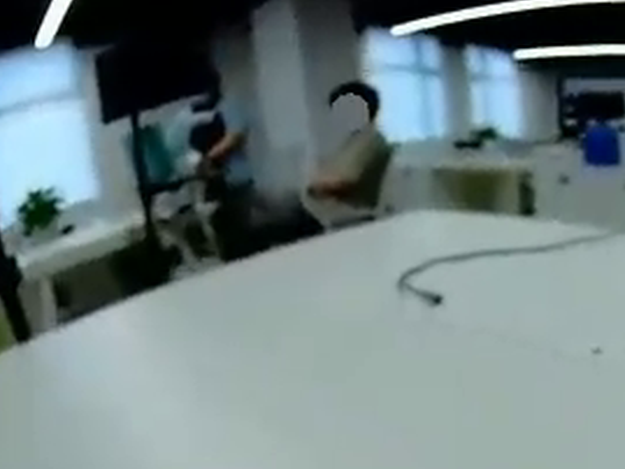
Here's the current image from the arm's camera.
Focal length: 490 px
pixel of the table: (537,426)
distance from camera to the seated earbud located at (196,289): Not in frame
the spot at (347,15) depth: 394.2 cm
